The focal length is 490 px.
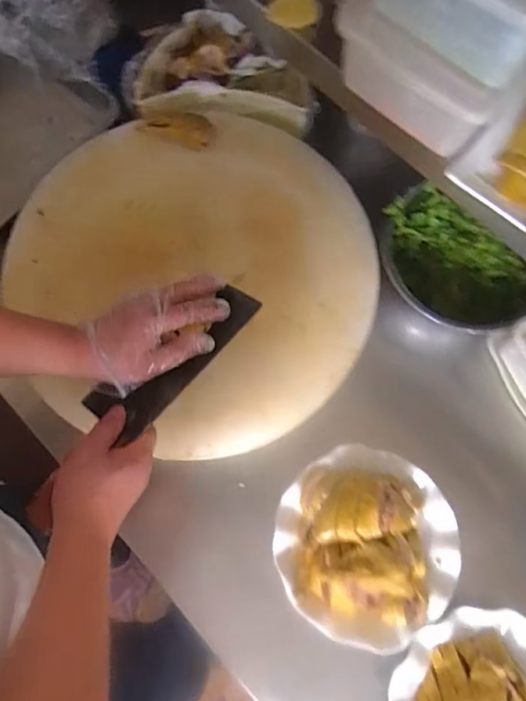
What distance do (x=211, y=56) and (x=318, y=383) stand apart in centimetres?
48.8

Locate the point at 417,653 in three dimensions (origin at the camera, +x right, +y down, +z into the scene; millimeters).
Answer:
(172, 336, 548)

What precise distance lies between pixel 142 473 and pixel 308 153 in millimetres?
474

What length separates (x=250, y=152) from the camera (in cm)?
67.0

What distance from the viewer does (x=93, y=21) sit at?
2.535 ft

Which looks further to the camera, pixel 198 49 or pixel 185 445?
pixel 198 49

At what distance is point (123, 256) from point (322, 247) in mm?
256

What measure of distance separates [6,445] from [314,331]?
1187 mm

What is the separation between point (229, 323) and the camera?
54.9 centimetres

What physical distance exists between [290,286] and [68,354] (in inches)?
10.57

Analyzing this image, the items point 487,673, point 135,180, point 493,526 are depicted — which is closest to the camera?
point 487,673

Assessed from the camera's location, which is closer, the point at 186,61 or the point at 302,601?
the point at 302,601

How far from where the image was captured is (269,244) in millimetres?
625

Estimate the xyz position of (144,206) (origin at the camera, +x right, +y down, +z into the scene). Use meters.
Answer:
(-0.156, -0.191, 0.651)

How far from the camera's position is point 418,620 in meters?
0.55

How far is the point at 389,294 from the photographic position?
0.68 metres

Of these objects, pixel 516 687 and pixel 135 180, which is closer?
pixel 516 687

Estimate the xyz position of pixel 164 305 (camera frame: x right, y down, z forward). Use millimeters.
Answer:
(-104, -48, 522)

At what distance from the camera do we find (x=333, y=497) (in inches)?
22.32

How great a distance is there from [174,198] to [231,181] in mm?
78

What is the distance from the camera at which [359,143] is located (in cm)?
76.9

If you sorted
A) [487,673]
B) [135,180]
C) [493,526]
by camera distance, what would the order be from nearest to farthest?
1. [487,673]
2. [135,180]
3. [493,526]

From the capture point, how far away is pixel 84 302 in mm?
627
